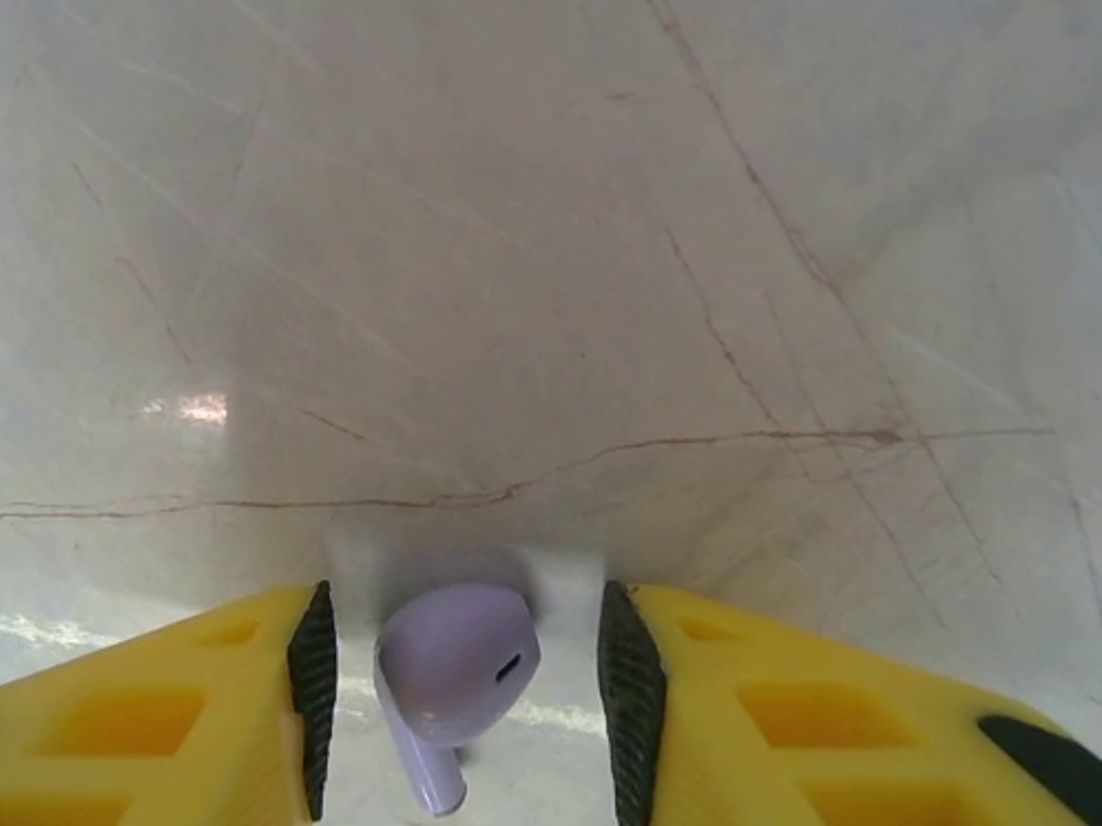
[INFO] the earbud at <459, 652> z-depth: 8.6 cm.
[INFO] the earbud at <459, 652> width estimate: 1.4 cm.
